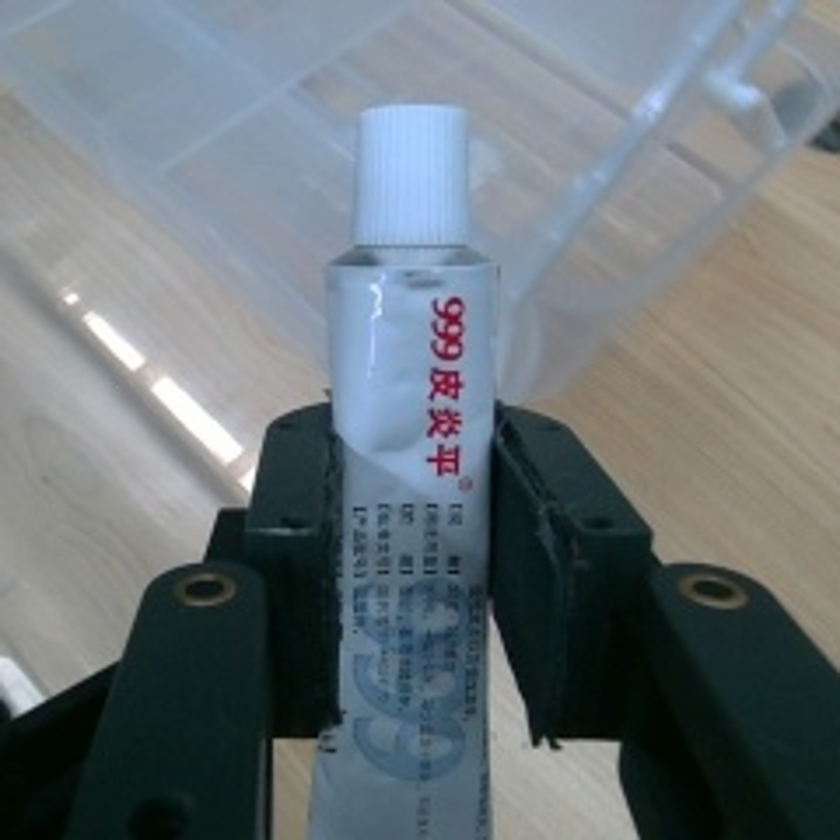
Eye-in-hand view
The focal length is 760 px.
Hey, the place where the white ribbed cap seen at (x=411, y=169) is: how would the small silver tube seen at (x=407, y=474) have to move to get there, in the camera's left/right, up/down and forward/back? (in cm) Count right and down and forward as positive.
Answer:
0.0, -3.7, 0.0
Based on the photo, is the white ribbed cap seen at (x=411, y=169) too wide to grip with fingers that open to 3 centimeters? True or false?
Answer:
False.
